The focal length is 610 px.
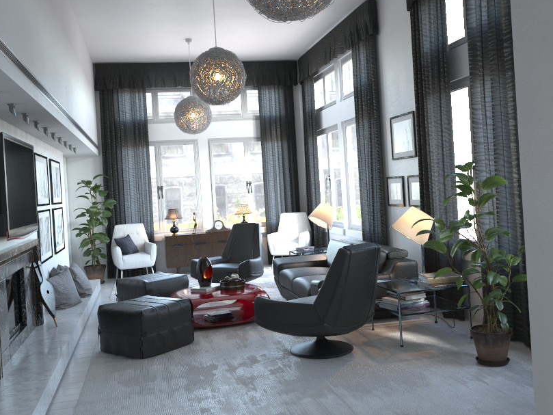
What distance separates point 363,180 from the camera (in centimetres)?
724

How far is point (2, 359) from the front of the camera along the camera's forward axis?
4073 millimetres

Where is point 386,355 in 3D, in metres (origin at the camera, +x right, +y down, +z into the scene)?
(0.79, 1.05, 4.36)

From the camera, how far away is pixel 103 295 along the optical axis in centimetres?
781

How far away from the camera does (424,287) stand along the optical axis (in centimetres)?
469

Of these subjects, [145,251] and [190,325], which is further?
[145,251]

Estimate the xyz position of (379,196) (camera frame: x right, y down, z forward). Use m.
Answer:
(1.18, -0.13, 6.91)

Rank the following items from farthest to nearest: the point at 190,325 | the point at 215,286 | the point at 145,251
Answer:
the point at 145,251
the point at 215,286
the point at 190,325

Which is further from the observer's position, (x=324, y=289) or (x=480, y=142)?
(x=480, y=142)

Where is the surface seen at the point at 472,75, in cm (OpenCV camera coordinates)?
(155, -104, 475)

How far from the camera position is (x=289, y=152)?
32.3 ft

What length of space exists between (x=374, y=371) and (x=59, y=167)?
5118 millimetres

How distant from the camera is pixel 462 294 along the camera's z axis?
5.23 metres

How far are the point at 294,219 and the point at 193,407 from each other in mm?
6211

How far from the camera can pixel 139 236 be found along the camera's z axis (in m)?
9.20

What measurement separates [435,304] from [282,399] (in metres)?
1.79

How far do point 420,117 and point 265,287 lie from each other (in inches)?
119

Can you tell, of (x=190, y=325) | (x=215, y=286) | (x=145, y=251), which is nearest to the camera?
(x=190, y=325)

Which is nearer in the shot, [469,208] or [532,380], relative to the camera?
[532,380]

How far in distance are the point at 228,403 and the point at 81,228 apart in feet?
19.2

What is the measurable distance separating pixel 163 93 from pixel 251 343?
570 centimetres

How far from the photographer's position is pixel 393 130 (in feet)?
21.5

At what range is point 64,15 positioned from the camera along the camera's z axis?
570 cm
